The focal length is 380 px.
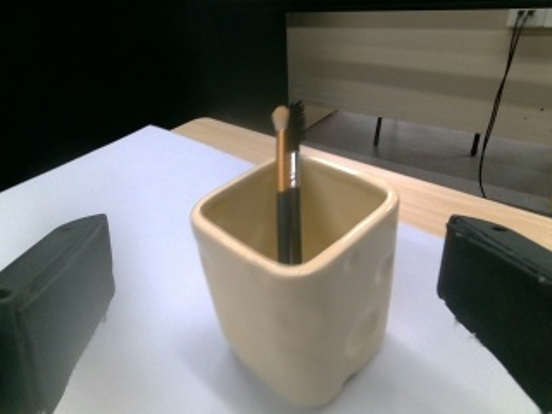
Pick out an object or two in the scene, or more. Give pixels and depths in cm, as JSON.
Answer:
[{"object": "dark-handled brush", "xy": [288, 185], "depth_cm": 21.3}]

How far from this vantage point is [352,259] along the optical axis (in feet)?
0.525

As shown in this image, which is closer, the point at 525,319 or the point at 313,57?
the point at 525,319

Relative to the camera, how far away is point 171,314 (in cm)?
27.3

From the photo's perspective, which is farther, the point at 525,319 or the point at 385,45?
the point at 385,45

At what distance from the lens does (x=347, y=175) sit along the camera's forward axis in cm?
20.1

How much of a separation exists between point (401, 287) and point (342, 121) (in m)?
1.902

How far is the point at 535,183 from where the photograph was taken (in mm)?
1461

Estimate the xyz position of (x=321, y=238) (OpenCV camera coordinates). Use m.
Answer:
(0.028, 0.020, 0.240)

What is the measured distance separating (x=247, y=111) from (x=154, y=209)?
0.925m

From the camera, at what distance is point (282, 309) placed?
0.157 meters

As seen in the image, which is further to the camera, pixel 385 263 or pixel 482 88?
pixel 482 88

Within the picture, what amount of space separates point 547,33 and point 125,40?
1.123 meters

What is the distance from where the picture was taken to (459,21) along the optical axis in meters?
1.186

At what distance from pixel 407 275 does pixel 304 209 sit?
0.104m

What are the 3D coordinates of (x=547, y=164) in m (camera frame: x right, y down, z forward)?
(1.049, -0.164, 1.545)

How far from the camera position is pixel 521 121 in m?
1.230

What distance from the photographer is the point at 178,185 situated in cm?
42.4
